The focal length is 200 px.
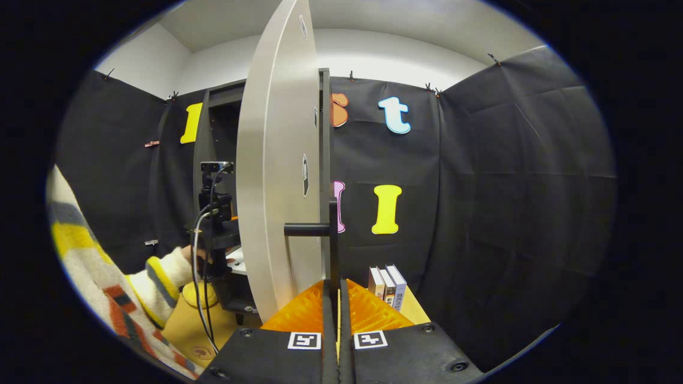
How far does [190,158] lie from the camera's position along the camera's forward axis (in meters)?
0.84

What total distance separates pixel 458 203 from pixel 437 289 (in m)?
0.61

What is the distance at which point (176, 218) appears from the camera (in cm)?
83.2

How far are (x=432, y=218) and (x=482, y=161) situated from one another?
470mm

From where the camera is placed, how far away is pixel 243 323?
0.49 meters

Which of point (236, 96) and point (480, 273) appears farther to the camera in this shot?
point (480, 273)

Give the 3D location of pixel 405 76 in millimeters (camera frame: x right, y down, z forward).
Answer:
(433, -862, 1009)

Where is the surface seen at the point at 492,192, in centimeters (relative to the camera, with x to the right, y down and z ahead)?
(71.4, 0.2, 70.1)

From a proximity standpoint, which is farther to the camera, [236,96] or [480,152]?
[480,152]

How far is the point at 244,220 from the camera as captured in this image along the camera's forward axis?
0.08m

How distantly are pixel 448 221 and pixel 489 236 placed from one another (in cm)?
29.0

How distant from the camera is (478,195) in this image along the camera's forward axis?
78.4 centimetres

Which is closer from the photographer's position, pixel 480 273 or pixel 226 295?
pixel 226 295

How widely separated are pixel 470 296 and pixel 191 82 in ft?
7.83

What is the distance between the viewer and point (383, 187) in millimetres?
999

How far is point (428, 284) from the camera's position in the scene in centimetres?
99.9

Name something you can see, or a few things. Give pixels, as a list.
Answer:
- wooden worktop (187, 332)

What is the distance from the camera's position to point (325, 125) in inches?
15.38
